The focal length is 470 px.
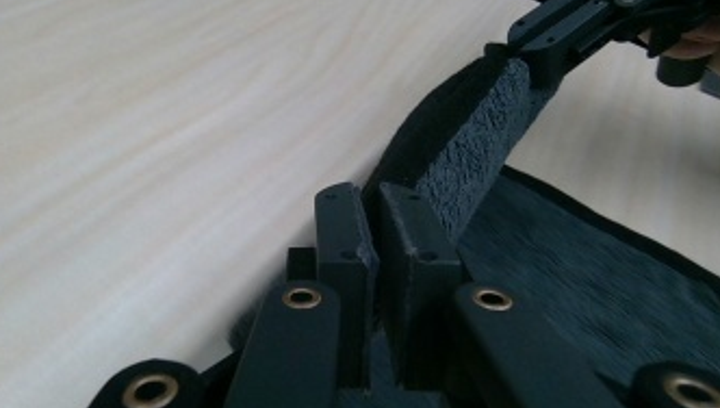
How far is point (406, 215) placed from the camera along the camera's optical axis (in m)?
0.093

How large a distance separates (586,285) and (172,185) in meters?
0.214

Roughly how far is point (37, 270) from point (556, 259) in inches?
9.59

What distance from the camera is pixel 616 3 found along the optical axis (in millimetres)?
206

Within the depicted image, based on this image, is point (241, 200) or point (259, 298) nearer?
point (259, 298)

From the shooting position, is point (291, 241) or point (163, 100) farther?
point (163, 100)

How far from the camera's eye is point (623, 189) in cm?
31.2

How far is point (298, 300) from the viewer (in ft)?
0.237

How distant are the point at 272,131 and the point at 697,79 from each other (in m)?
0.247

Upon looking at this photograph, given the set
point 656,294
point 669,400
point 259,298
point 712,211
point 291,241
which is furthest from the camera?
point 712,211

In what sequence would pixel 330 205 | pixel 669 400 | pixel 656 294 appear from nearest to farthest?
pixel 669 400 → pixel 330 205 → pixel 656 294

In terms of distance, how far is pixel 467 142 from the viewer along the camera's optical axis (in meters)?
0.168

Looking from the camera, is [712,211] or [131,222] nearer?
[131,222]

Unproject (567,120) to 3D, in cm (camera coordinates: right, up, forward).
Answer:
(15.0, 6.1, 35.2)

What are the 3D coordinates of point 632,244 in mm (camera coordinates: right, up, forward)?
(153, -22, 278)

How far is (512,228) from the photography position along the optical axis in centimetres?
25.9

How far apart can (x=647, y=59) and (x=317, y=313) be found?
0.500 meters

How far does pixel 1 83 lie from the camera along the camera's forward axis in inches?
9.45

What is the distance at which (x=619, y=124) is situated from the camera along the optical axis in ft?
1.195

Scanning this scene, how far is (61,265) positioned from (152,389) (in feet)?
0.519

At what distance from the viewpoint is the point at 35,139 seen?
22.1 cm

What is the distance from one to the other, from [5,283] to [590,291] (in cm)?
26.4

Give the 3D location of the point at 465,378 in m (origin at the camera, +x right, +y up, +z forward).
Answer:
(0.016, -0.026, 0.072)
